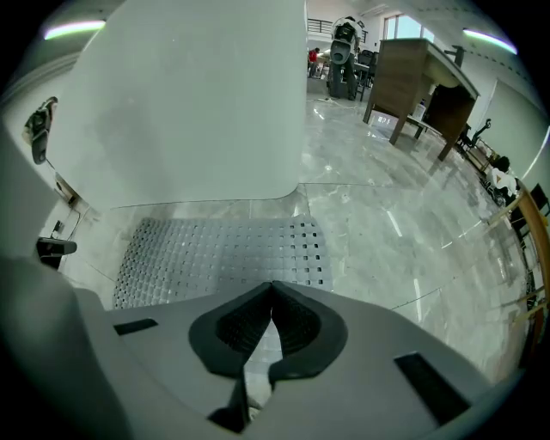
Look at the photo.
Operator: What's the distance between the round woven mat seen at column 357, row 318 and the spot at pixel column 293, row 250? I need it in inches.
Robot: Round woven mat not found
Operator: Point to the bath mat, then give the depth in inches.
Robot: column 215, row 250, 12.1 in
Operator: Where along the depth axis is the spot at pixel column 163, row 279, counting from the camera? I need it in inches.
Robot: 10.4
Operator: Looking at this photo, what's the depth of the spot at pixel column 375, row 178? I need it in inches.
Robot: 16.9
